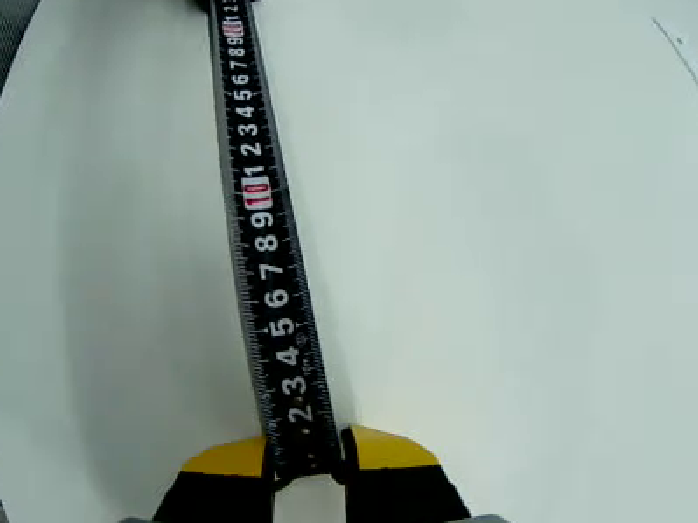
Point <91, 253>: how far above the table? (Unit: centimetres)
0.0 cm

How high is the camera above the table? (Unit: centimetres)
13.6 cm

